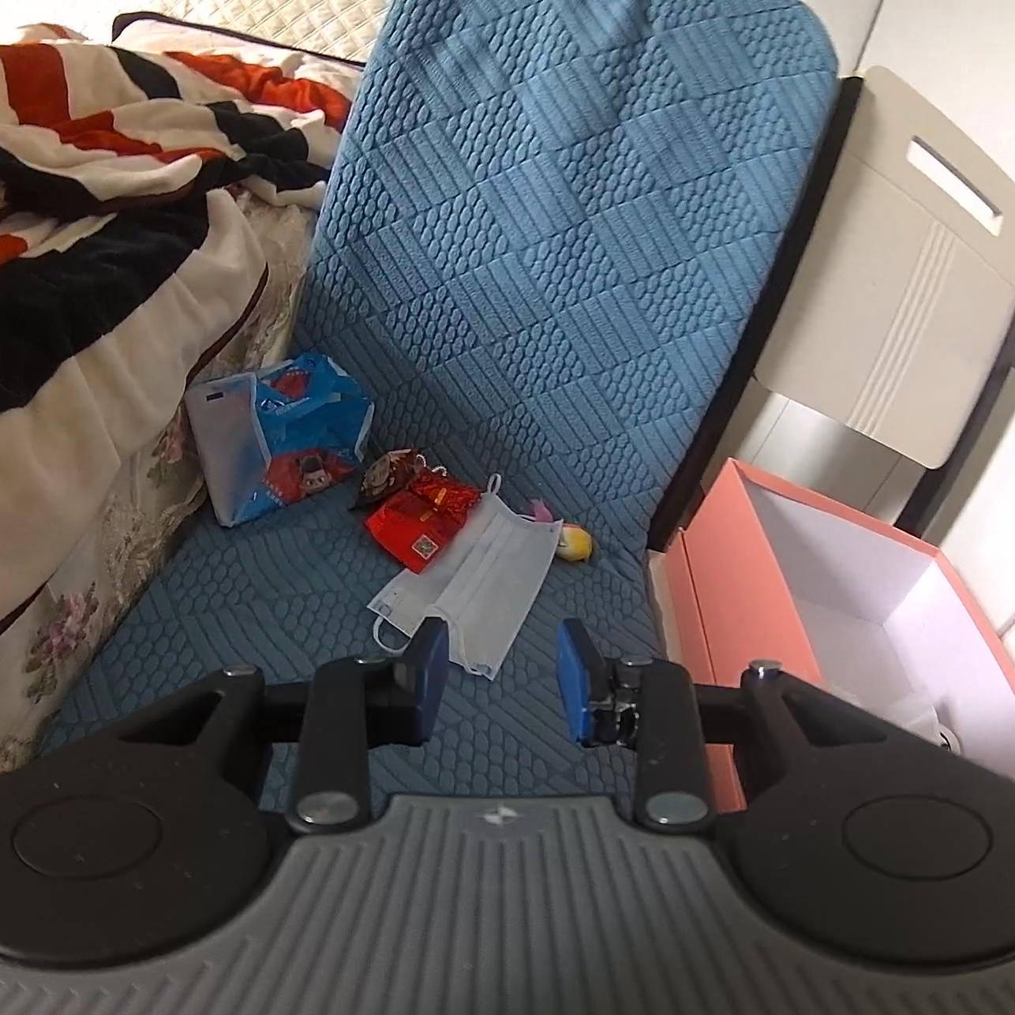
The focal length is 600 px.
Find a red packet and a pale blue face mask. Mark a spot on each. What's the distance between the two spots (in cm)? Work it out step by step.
Red packet: at (423, 518), depth ≈ 48.6 cm
Pale blue face mask: at (482, 581), depth ≈ 47.0 cm
Difference in the image plane ≈ 6.9 cm
Depth difference = 48.6 - 47.0 = 1.6 cm
Total distance = √(difference in the image plane² + depth difference²) = √(6.9² + 1.6²) = 7.1 cm
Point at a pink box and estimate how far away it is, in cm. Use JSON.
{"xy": [723, 601], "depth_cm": 45.3}
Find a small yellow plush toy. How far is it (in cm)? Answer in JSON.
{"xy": [574, 543], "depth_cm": 52.4}
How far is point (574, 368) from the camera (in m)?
0.511
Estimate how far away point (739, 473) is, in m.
0.518
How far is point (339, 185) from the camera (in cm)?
42.5
